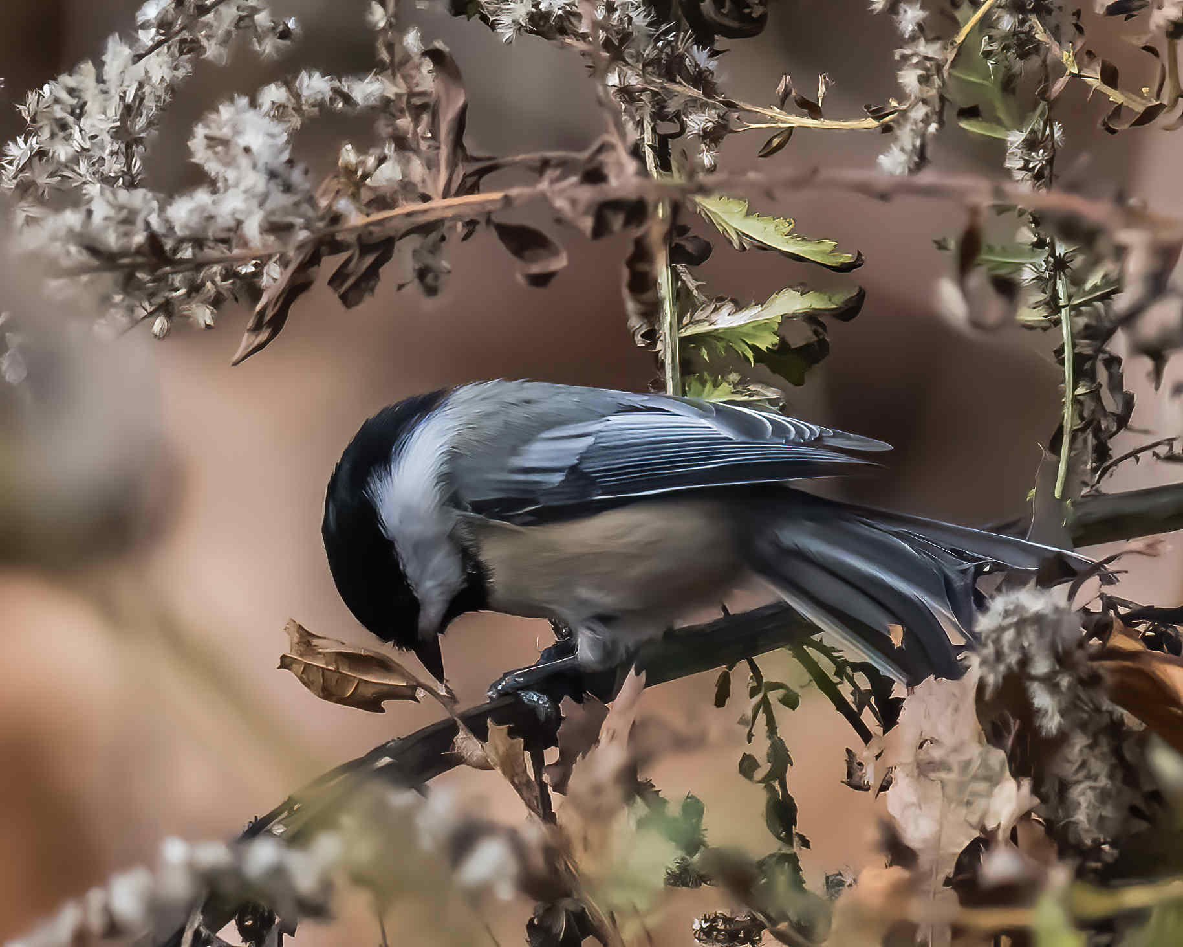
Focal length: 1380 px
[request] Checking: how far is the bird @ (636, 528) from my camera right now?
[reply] ~21.2 cm
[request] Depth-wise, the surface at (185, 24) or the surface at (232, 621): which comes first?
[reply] the surface at (185, 24)
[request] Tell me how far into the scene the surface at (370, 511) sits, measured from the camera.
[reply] ~21.3 cm
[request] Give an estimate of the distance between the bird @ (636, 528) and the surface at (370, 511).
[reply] ~4.1 cm
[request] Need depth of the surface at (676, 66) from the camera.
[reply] ~19.3 cm
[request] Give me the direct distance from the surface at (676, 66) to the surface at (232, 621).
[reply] ~13.2 cm
